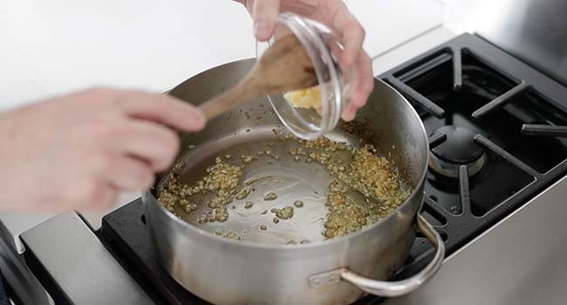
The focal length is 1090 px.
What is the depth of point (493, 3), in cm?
160.0
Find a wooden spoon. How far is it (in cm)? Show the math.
Position in the image: (268, 77)
Endpoints: (204, 112), (307, 55)
Size in pixels = √((307 − 204)² + (112 − 55)²) = 118 px
Physical size ≈ 12.2 cm
Depth = focal length × physical size ÷ size in pixels = 1090 × 12.2 ÷ 118 = 112.7 cm
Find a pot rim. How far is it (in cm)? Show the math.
Position in the image: (315, 243)
Endpoints: (179, 225), (425, 172)
Size in pixels = √((425 − 179)² + (225 − 172)²) = 252 px
Physical size ≈ 24.5 cm
Depth = focal length × physical size ÷ size in pixels = 1090 × 24.5 ÷ 252 = 106.0 cm
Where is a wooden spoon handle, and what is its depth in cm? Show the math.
Position in the image: (228, 99)
Endpoints: (203, 111), (252, 88)
Size in pixels = √((252 − 203)² + (111 − 88)²) = 54 px
Physical size ≈ 5.4 cm
Depth = focal length × physical size ÷ size in pixels = 1090 × 5.4 ÷ 54 = 109.0 cm
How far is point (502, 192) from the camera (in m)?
1.35
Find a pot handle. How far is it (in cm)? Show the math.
Position in the image: (406, 282)
Endpoints: (365, 291), (444, 244)
Size in pixels = √((444 − 365)² + (291 − 244)²) = 92 px
Physical size ≈ 9.2 cm
Depth = focal length × physical size ÷ size in pixels = 1090 × 9.2 ÷ 92 = 109.0 cm
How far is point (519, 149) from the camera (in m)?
1.43
